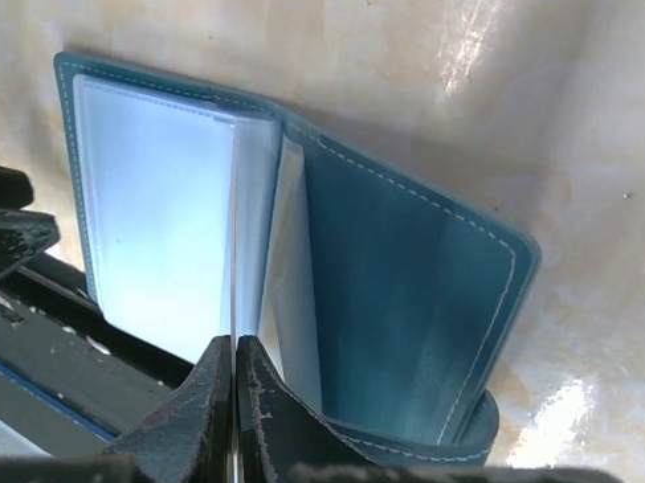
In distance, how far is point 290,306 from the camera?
17.5 cm

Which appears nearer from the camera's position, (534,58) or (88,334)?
(534,58)

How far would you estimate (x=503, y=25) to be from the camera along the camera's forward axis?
0.128 meters

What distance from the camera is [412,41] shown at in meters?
0.137

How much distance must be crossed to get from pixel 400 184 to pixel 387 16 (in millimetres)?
41

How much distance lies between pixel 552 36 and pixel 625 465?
117mm

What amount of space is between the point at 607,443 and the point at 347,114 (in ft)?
0.378

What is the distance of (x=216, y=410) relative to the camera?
0.302ft

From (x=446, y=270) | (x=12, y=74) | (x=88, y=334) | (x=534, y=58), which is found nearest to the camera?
(x=534, y=58)

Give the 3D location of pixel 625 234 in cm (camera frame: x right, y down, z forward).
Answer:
(6.8, -0.1, 13.8)

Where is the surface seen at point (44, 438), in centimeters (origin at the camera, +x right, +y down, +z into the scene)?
(-16.4, 11.6, 31.5)

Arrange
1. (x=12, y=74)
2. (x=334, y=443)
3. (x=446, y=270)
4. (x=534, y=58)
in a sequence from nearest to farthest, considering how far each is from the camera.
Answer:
(x=334, y=443) → (x=534, y=58) → (x=446, y=270) → (x=12, y=74)

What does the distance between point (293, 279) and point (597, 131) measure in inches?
3.40

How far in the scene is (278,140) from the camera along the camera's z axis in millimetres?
156

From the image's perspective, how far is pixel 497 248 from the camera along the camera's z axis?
0.148 meters

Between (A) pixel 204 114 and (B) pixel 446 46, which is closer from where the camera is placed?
(B) pixel 446 46

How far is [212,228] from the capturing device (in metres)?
0.171

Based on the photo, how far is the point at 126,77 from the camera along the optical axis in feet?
0.566

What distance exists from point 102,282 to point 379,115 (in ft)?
0.399

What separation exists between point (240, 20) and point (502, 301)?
0.327ft

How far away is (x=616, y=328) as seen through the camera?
148 mm

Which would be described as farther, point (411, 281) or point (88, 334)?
point (88, 334)

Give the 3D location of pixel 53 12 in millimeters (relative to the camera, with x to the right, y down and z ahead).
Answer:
(-86, -73, 176)
